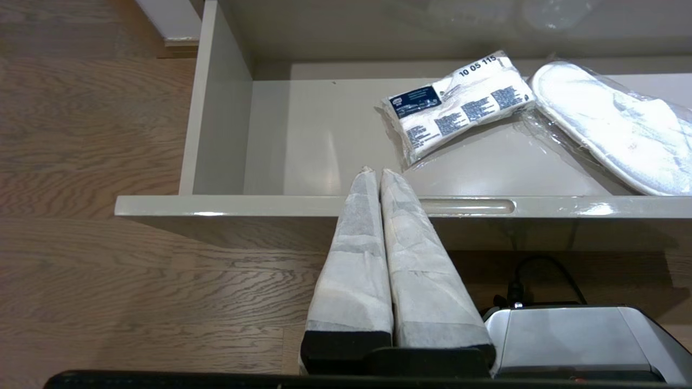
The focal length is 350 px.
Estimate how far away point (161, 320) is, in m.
0.869
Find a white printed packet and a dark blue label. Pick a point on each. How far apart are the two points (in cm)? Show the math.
White printed packet: pixel (484, 92), depth ≈ 50.2 cm
Dark blue label: pixel (421, 99), depth ≈ 52.3 cm
Difference across the image ≈ 8.5 cm
Depth difference = 52.3 − 50.2 = 2.1 cm
Straight-line distance = √(difference across the image² + depth difference²) = √(8.5² + 2.1²) = 8.8 cm
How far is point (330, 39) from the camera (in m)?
0.526
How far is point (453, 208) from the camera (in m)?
0.298
